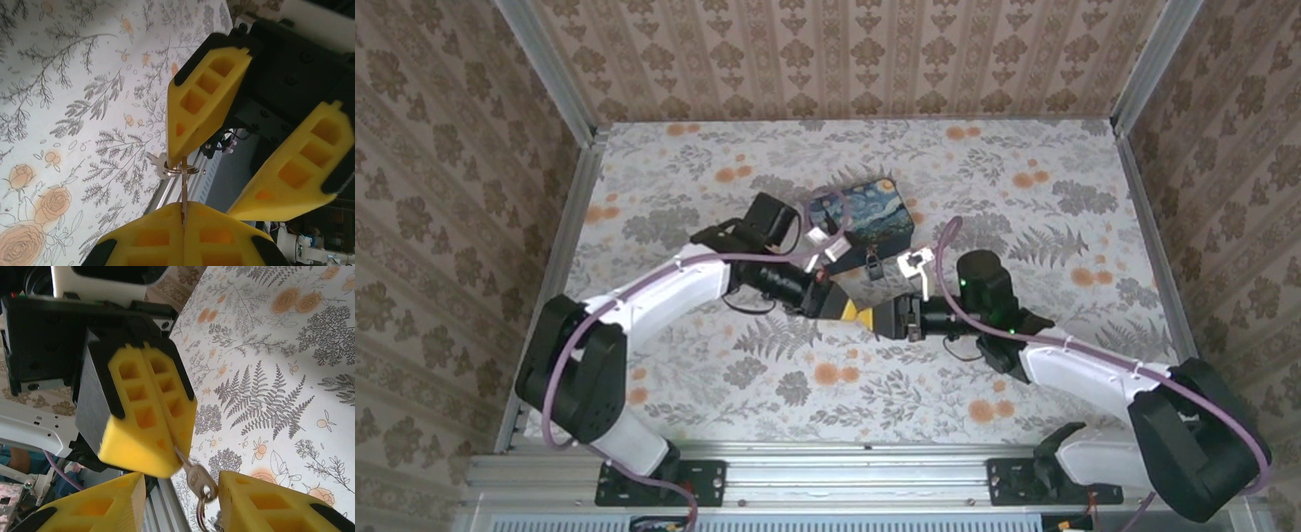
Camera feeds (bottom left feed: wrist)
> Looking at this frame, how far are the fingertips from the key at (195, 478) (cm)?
~0.6 cm
